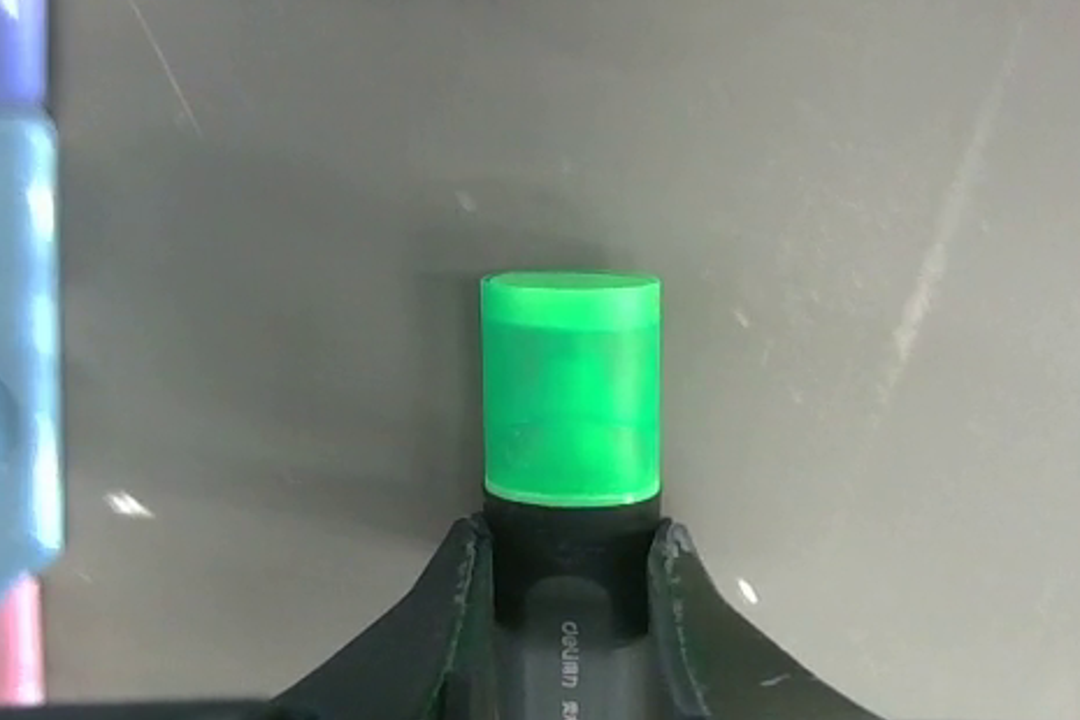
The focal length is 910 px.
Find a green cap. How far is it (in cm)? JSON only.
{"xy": [570, 396], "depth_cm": 12.4}
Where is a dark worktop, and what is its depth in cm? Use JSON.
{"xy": [976, 337], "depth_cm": 14.1}
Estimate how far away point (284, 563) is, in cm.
15.7
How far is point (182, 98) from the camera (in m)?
0.132
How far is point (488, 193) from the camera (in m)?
0.135
